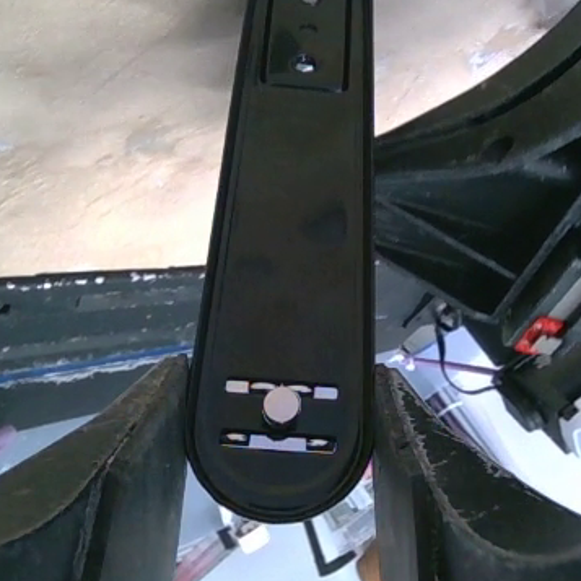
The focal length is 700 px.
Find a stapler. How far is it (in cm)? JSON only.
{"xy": [293, 186], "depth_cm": 16.1}
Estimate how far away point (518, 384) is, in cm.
56.9
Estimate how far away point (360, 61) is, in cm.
18.1
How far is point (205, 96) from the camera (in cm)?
23.6
